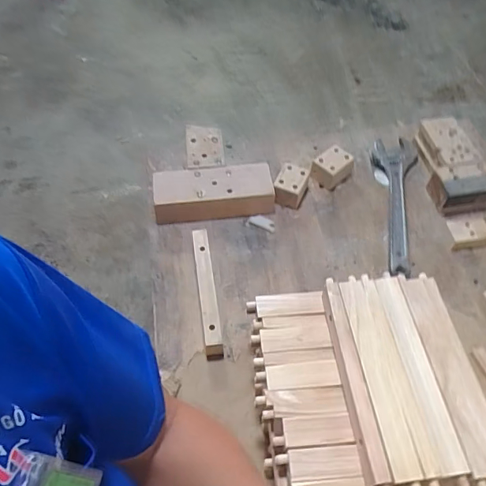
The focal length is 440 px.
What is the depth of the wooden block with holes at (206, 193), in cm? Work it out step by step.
Edges: (153, 199), (274, 188)
Physical size: about 23.9 cm
Size in the image = sqrt((274 - 153)^2 + (199 - 188)^2) = 121 px
Distance = focal length * physical size / size in the image = 440 * 23.9 / 121 = 86.9 cm
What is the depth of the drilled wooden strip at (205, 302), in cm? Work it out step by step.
Edges: (200, 229), (215, 358)
Physical size: about 22.1 cm
Size in the image = sqrt((215 - 200)^2 + (358 - 229)^2) = 130 px
Distance = focal length * physical size / size in the image = 440 * 22.1 / 130 = 74.8 cm
